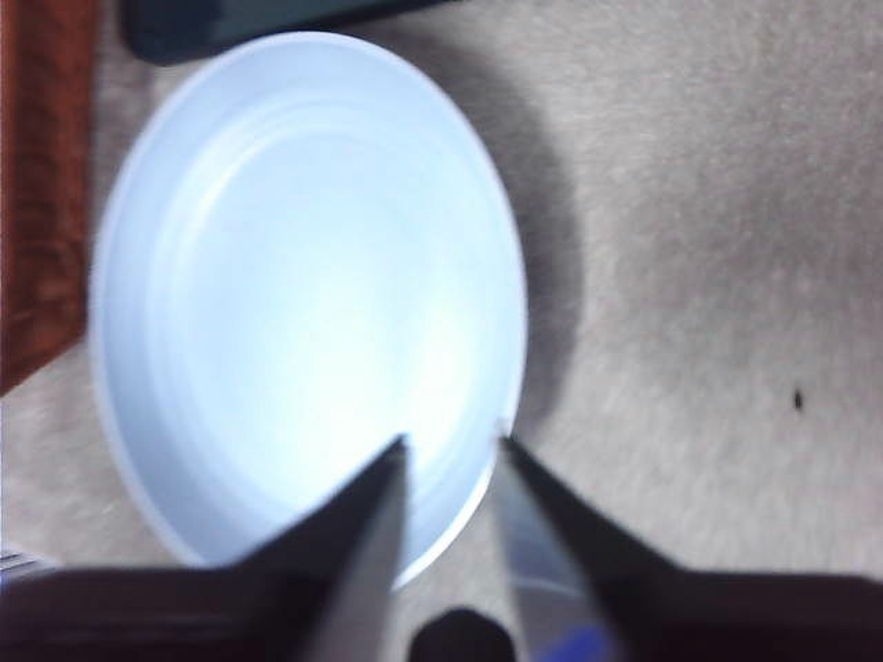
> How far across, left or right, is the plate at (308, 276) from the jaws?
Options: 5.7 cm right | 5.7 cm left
5.7 cm left
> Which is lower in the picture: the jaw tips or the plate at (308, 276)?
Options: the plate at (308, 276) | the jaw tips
the jaw tips
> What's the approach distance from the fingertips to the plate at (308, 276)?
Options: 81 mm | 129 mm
129 mm
